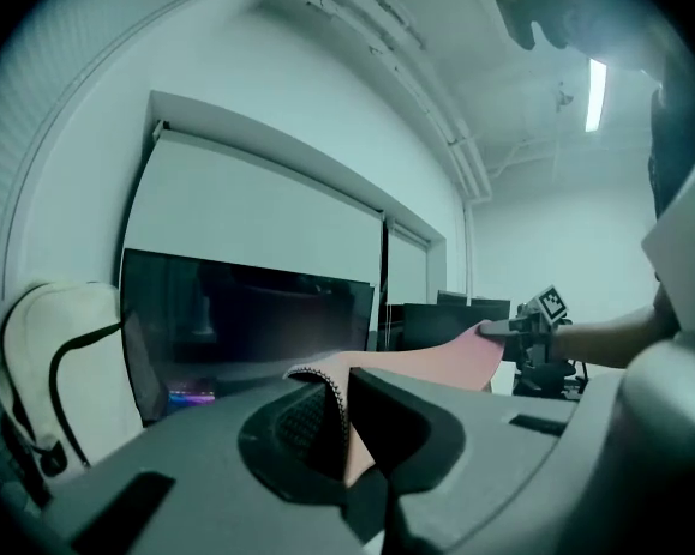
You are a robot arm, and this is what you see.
Which lies at a shorter distance from the camera: the spot at pixel 499,212 or the spot at pixel 279,143?
spot at pixel 279,143

From where the camera sits, does the spot at pixel 435,180 lie nearer than the spot at pixel 348,170? Yes or no?
no

Distance from camera to the spot at pixel 449,195: does it exceed 5m? Yes or no?
no

More than 0.6m between the camera and the spot at pixel 378,245? Yes or no?
yes

From the spot at pixel 499,212, how far is the spot at pixel 339,241? Measure in metres.
2.852

From this vantage point, how far off is the spot at pixel 339,241? Measure in metres.
0.956

Using depth, how far is the spot at pixel 348,170 from the spot at pixel 378,245? Measure in metres.
0.517

How far apart are the spot at pixel 449,195 and the spot at pixel 435,180 in real space, point to point? Measure in metres.
0.494

